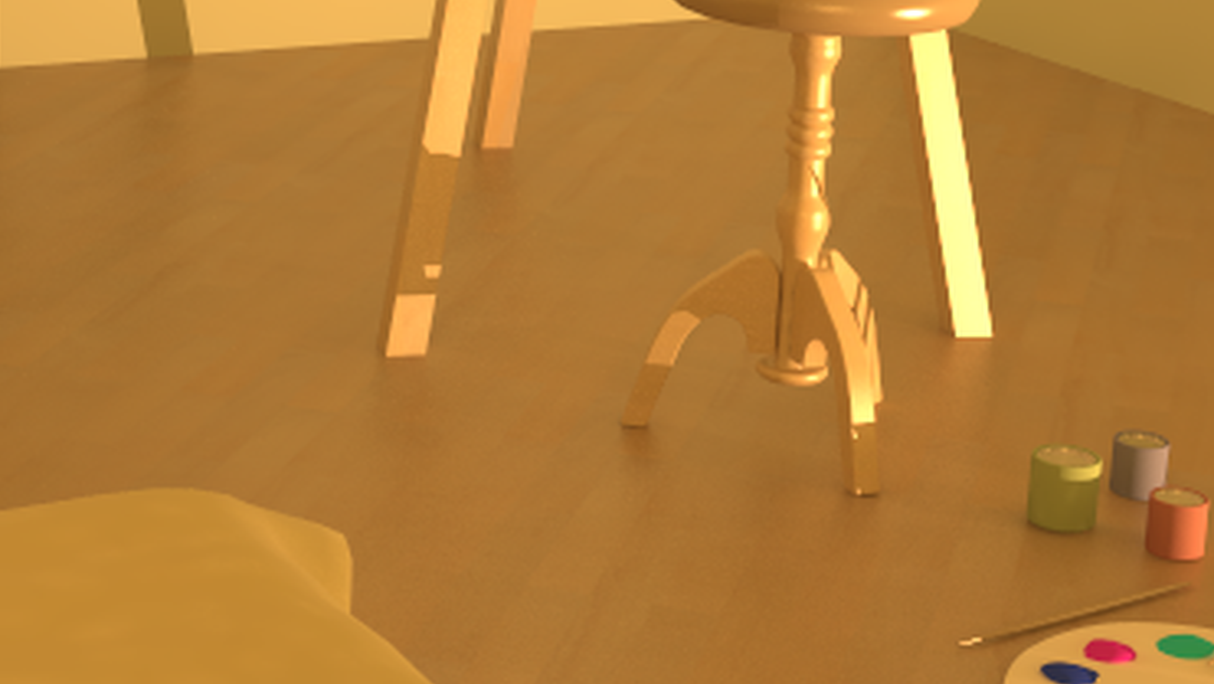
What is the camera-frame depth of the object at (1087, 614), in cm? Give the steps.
Edge pixels: (963, 648), (1189, 584)
Real size parallel to the image plane ≈ 23.0 cm
Apparent size = √((1189 − 963)² + (648 − 584)²) = 235 px
Focal length ≈ 2900 px
Depth = focal length × real size ÷ apparent size = 2900 × 23.0 ÷ 235 = 283.8 cm
